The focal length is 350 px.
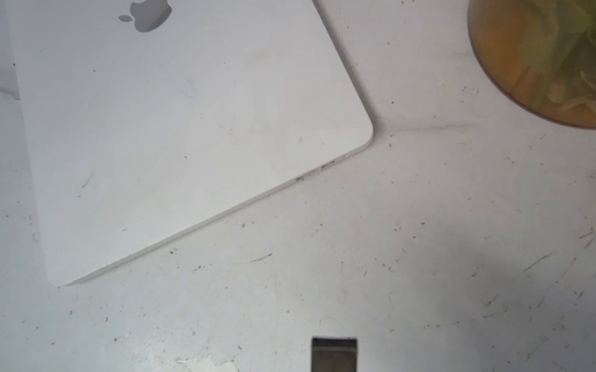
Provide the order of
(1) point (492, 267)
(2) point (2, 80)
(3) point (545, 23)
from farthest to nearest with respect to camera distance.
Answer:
(2) point (2, 80) → (1) point (492, 267) → (3) point (545, 23)

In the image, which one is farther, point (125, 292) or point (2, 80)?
point (2, 80)

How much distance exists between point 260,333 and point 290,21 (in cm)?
19.0

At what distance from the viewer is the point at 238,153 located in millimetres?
221

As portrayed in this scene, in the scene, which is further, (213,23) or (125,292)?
(213,23)

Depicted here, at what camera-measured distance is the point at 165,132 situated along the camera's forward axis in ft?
0.772

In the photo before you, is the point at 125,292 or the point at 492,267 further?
the point at 125,292

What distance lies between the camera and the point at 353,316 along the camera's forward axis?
190mm

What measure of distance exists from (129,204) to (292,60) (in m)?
0.134

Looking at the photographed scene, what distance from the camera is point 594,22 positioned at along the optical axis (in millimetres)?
140

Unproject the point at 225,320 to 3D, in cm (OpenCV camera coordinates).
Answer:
(-4.1, 7.3, 20.3)

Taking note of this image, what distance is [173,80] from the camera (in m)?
0.246

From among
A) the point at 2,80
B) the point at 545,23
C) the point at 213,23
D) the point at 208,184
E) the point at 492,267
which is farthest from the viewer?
the point at 2,80

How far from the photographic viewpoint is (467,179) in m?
0.200

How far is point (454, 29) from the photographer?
0.753ft

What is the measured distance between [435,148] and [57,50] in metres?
0.274

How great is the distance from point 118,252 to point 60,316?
0.053 meters

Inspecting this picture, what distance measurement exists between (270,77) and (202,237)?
10.5 centimetres

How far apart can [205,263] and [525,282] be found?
0.607 feet

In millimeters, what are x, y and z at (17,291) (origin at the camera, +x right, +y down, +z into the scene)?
(-176, 63, 234)

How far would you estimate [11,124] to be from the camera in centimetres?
27.5

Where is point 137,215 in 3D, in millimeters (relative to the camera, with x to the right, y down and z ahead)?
(-97, 17, 222)

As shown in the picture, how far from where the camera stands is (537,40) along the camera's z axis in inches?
6.65
